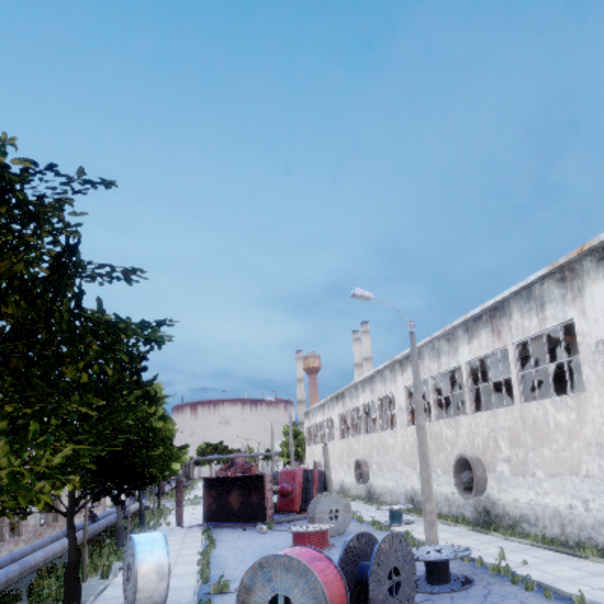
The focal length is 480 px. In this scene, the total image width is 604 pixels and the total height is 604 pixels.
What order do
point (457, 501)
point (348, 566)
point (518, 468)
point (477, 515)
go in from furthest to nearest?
point (457, 501) → point (477, 515) → point (518, 468) → point (348, 566)

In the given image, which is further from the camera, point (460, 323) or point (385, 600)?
point (460, 323)

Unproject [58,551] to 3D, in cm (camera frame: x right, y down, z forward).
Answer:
(-925, 971, 1887)

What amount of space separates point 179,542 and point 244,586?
59.9ft

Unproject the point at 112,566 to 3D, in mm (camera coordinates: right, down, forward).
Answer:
(-7843, 11216, 20240)

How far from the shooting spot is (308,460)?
6263cm

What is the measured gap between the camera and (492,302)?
20323 mm

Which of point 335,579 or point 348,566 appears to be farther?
point 348,566

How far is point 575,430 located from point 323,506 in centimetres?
1247

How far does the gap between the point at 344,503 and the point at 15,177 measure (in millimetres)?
21937

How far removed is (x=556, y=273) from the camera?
17.0m

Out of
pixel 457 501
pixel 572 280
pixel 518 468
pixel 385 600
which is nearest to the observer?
pixel 385 600

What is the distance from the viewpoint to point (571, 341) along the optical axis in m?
19.6

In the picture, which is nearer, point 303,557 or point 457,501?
point 303,557

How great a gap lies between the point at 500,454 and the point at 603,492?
232 inches

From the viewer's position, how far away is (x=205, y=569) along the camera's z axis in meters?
16.7

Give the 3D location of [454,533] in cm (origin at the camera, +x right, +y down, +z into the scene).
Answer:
(698, 1061, 2026)

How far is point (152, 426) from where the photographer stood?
16.3 m

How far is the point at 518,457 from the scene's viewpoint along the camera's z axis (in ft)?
60.7

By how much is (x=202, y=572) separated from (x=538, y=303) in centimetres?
1581

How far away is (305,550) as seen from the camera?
9.36 meters

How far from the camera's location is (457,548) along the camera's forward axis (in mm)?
13215

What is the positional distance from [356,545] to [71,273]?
817 centimetres
